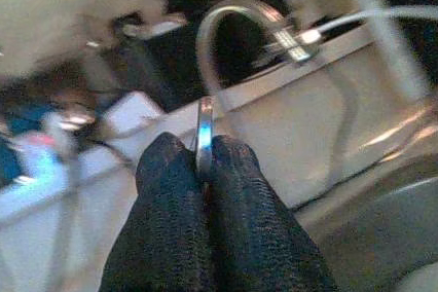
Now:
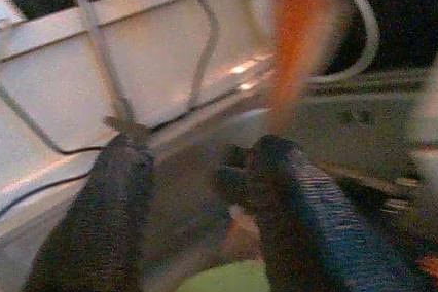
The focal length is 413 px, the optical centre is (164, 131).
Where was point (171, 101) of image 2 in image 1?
[311, 178]
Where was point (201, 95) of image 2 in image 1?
[343, 169]
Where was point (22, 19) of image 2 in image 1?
[161, 114]
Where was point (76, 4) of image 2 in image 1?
[208, 93]
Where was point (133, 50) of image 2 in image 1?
[266, 131]
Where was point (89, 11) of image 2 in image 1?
[222, 99]
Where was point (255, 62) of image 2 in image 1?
[401, 128]
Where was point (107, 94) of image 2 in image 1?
hidden
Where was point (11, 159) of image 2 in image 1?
hidden
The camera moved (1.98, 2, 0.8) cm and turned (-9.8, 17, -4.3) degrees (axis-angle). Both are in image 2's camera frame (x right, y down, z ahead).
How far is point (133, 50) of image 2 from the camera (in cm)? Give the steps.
In image 1: (266, 131)
Lens distortion: small
Corrected for the turn = (266, 131) rotated by (9.8, -17, 4.3) degrees = (144, 63)
Shift in y = 63 - 50 = 13 px
Pixels from centre = 63 - 131 = -68 px
Depth = (focal length · move down - pixels from centre · move ahead) / shift = (413 · 2 - (-68) · 0.8) / 13 = (826 - (-54.4)) / 13 = 880.4 / 13 = 67.7 cm
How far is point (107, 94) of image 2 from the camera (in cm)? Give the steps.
In image 1: hidden, so can't triangulate
Depth ≈ 64.7 cm
